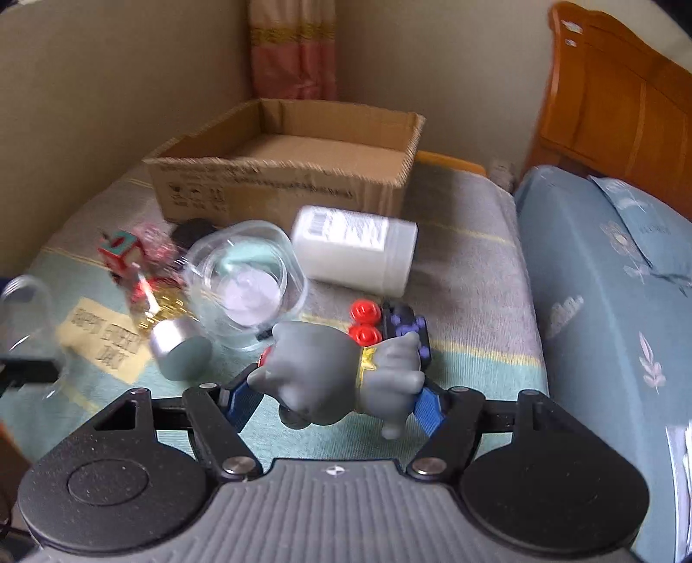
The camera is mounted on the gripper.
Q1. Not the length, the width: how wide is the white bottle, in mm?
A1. 54 mm

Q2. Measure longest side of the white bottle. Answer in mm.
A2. 82 mm

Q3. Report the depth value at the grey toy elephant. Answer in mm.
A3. 116 mm

